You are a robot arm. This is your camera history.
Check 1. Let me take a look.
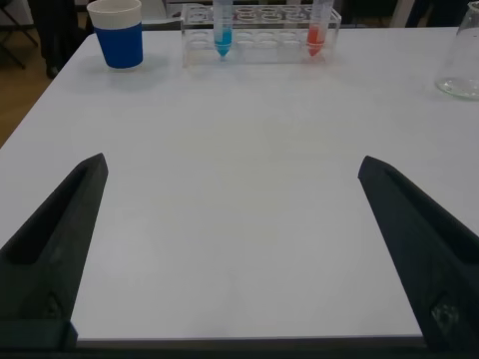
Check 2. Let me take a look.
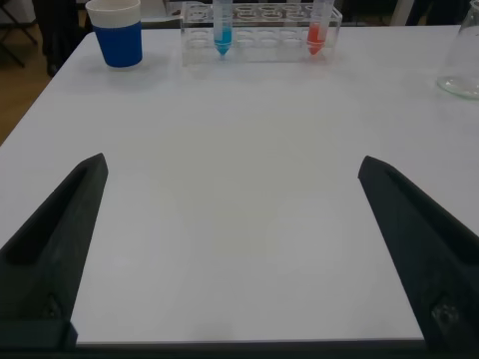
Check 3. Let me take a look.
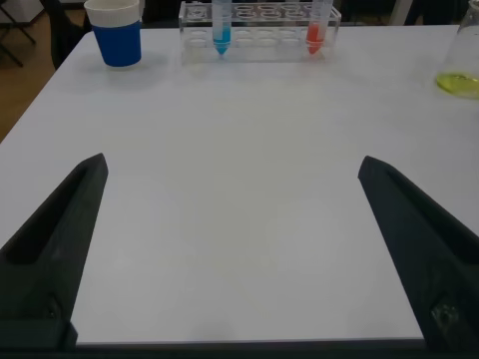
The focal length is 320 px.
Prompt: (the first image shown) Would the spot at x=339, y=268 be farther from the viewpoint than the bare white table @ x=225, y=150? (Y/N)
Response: N.

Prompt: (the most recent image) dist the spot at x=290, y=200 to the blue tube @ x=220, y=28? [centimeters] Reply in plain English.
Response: About 31.2 cm, straight-line.

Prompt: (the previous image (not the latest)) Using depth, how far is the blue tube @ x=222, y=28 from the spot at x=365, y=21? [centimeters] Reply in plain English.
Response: I'd say 285.0 cm.

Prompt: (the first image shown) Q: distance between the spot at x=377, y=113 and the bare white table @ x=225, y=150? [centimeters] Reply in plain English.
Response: Roughly 21.2 cm in a straight line.

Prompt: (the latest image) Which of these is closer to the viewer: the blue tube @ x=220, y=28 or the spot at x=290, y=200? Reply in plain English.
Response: Closer: the spot at x=290, y=200

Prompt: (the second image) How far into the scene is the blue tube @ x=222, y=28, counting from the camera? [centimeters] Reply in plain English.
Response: Maybe 48.2 cm.

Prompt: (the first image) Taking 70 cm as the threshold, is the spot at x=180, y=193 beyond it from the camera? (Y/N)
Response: N.

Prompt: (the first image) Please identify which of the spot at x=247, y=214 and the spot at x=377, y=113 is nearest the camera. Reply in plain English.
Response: Pretty sure it's the spot at x=247, y=214.

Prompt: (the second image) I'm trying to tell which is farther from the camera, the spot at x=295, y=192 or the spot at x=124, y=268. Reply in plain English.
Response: The spot at x=295, y=192 lies farther out.

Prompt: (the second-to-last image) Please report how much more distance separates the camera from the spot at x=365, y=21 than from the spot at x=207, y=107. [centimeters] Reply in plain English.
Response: 243.6 cm, approximately.

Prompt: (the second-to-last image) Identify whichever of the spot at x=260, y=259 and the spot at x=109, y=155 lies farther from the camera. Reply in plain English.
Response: I'd go with the spot at x=109, y=155.

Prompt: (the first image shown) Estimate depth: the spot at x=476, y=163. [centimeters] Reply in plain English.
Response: 36.7 cm.

